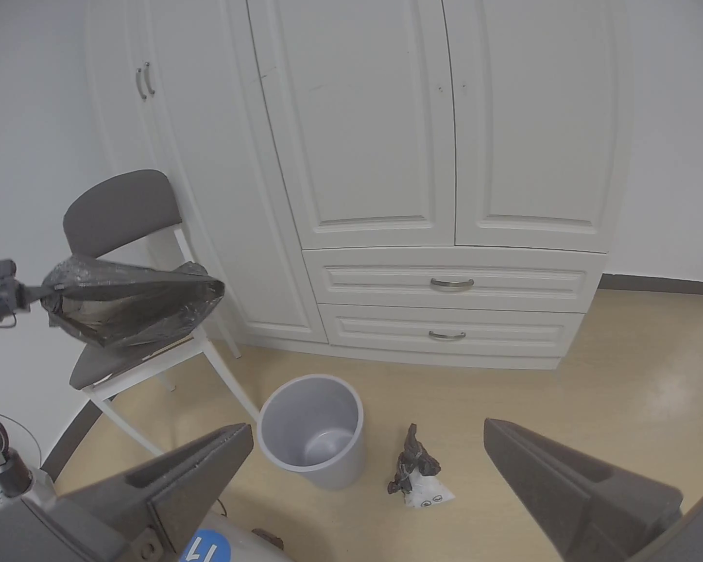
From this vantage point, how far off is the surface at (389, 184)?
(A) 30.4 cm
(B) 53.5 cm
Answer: B
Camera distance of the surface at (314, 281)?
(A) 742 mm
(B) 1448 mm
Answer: A
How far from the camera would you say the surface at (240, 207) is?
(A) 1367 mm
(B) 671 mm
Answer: B
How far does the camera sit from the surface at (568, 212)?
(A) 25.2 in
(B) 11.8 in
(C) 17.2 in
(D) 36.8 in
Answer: C
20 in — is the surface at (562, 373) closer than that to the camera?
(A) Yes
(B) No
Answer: B
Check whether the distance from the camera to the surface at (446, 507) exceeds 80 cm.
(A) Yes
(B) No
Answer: B
